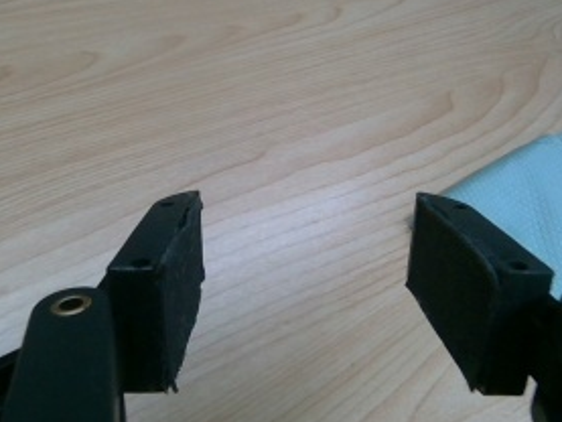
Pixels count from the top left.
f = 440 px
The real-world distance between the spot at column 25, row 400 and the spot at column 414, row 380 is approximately 147 millimeters.
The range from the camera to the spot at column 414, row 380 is 166 millimeters.
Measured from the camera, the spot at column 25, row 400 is 49 millimeters away.
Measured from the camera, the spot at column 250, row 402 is 149 millimeters away.
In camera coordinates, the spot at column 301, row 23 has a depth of 282 millimeters.
